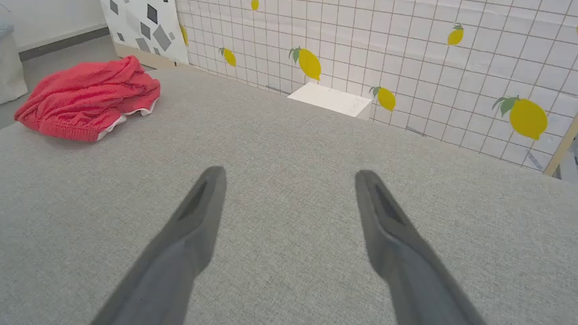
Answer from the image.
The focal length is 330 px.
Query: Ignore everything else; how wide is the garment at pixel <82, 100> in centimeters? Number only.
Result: 9.3
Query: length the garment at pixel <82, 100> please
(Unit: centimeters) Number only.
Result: 17.1
